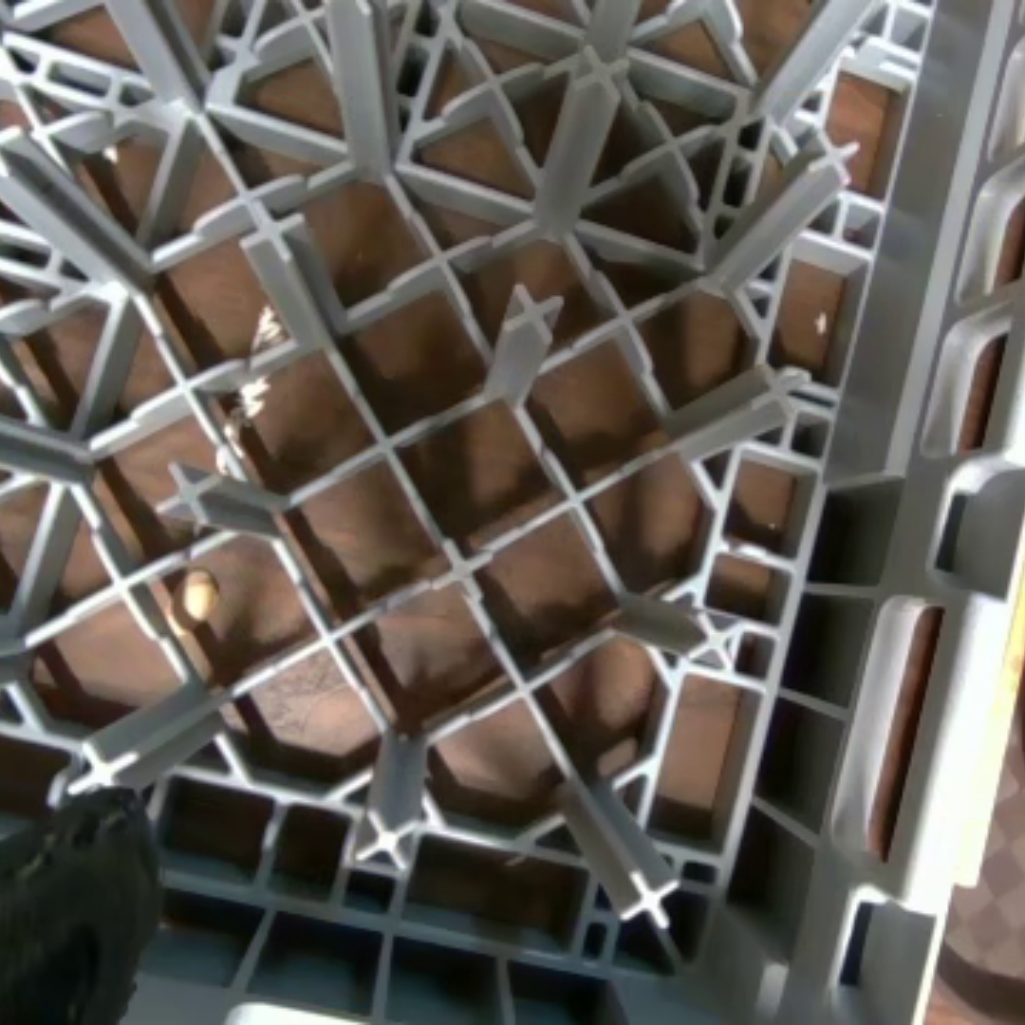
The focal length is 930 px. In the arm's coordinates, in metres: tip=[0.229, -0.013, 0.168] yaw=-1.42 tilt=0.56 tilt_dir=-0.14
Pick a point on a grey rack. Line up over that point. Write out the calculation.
Grey rack: at (770, 923)
Going straight down, the gripper lands at: (477, 677)
Gap right in the image ≈ 0.077 m
Gap up in the image ≈ -0.062 m
Image right, in the arm's axes = (cos(yaw), sin(yaw)) = (cos(-1.42), sin(-1.42)) = (0.150, -0.989)
Image up, in the arm's axes = (-sin(yaw), cos(yaw)) = (0.989, 0.150)
Move = gap right × image right + gap up × image up = 0.077 × (0.150, -0.989) + (-0.062) × (0.989, 0.150) = (-0.050, -0.085) m
Target = tip + move = (0.229, -0.013) + (-0.050, -0.085) = (0.179, -0.098) m
Length of the move = √((-0.050)² + (-0.085)²) = 0.099 m
Lined up already (within 0.02 m)? 0.099 ≥ 0.02, so no
